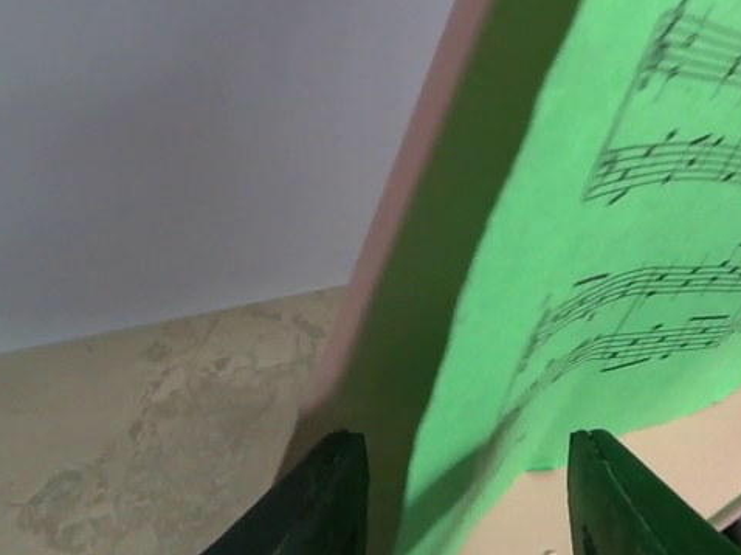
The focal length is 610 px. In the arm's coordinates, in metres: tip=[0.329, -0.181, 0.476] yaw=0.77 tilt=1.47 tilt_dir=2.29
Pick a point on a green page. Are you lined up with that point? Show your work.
Green page: pixel (730, 172)
Where the gripper would land if lowered straight down: (467, 462)
Error right in the picture: about 0.032 m
Error up in the picture: about 0.037 m
Picture right, in the arm's axes = (cos(yaw), sin(yaw)) = (cos(0.77), sin(0.77)) = (0.718, 0.696)
Picture up, in the arm's axes = (-sin(yaw), cos(yaw)) = (-0.696, 0.718)
Move = error right * picture right + error up * picture up = 0.032 * (0.718, 0.696) + 0.037 * (-0.696, 0.718) = (-0.003, 0.049) m
Goal = tip + move = (0.329, -0.181) + (-0.003, 0.049) = (0.326, -0.132) m
Length of the move = sqrt((-0.003)^2 + 0.049^2) = 0.049 m
Lined up (within 0.02 m)? 0.049 >= 0.02, so no
